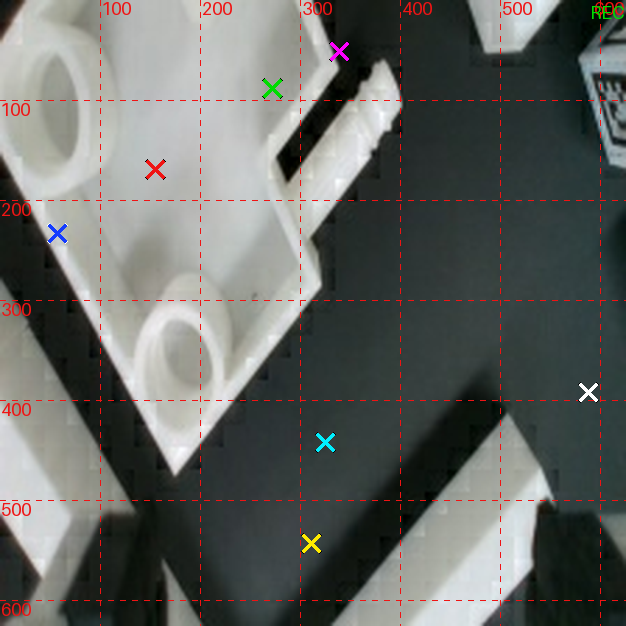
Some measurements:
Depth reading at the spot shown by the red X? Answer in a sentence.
The range from the camera to the spot shown by the red X is 17.9 cm.
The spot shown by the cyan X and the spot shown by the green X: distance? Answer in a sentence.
The distance from the spot shown by the cyan X to the spot shown by the green X is 9.1 cm.
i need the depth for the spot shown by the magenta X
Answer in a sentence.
The photo places the spot shown by the magenta X at a depth of 17.6 cm.
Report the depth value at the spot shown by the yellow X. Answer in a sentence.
The camera depth at the spot shown by the yellow X is 21.1 cm.
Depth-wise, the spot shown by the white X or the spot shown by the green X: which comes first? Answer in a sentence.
Of the spot shown by the white X and the spot shown by the green X, the lower depth value goes to the spot shown by the green X.
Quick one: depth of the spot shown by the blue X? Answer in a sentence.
Seen from the camera, the spot shown by the blue X lies at a depth of 15.5 cm.
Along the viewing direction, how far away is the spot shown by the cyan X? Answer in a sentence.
The z-distance from the camera to the spot shown by the cyan X is 20.3 cm.
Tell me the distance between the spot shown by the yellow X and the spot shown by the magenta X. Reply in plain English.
Straight-line distance, the spot shown by the yellow X to the spot shown by the magenta X: 12.6 cm.
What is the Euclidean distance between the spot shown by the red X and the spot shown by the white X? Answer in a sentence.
The estimated distance from the spot shown by the white X to the spot shown by the red X is 20.1 cm.
